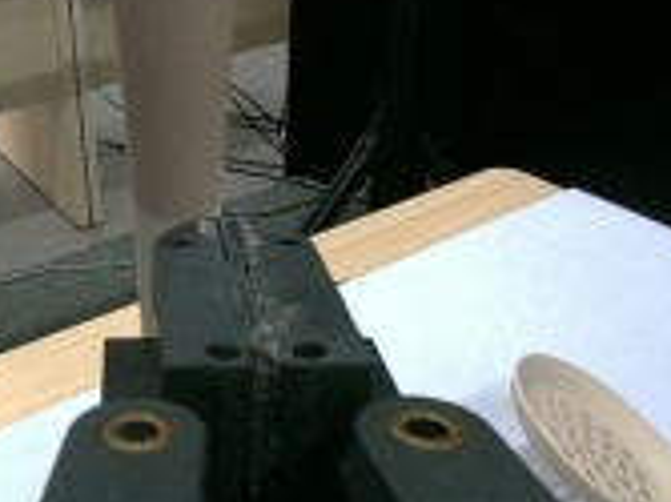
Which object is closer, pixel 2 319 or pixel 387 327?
pixel 387 327

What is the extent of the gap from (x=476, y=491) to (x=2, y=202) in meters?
2.207

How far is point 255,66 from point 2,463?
5.714 ft

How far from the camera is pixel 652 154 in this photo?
4.776 ft

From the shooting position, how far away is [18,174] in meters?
2.224

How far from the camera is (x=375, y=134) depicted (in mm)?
1717

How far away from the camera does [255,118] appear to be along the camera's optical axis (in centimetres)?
202.6

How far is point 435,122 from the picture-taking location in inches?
68.38

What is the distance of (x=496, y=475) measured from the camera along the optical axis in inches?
2.78

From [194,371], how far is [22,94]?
1.783 meters

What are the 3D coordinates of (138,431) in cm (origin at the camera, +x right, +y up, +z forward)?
(-1.6, -1.5, 7.2)

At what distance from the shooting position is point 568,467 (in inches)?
16.16

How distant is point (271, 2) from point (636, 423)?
159.3 centimetres

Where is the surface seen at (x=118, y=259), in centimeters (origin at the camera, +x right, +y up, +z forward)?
(-48.2, -1.8, 189.2)

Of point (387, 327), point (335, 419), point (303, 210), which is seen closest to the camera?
point (335, 419)

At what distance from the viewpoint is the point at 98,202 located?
6.499ft

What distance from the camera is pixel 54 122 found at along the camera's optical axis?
190.4 centimetres

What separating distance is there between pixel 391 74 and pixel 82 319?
76.3 cm

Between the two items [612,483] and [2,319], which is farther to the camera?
[2,319]

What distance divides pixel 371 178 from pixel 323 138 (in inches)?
5.20

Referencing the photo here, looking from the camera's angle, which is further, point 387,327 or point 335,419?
point 387,327

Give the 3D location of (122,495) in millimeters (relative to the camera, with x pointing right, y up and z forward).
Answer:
(-15, -18, 62)

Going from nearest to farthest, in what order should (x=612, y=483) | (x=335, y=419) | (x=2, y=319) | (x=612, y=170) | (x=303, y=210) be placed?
(x=335, y=419) → (x=612, y=483) → (x=612, y=170) → (x=2, y=319) → (x=303, y=210)
